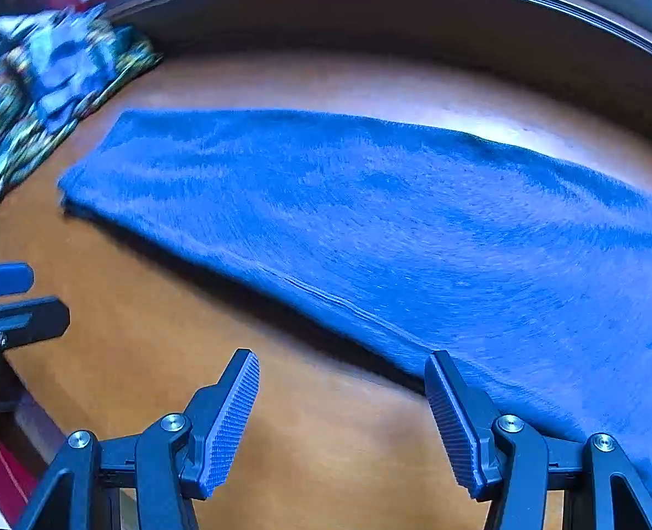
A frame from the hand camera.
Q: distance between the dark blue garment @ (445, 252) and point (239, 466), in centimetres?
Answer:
13.5 centimeters
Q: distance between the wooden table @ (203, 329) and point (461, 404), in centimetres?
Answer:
12.2 centimeters
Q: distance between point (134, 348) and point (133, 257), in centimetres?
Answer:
6.1 centimeters
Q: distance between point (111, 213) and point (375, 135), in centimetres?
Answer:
18.7 centimeters
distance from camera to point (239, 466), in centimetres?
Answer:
12.0 centimeters
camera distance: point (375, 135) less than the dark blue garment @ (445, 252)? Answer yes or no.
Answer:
no
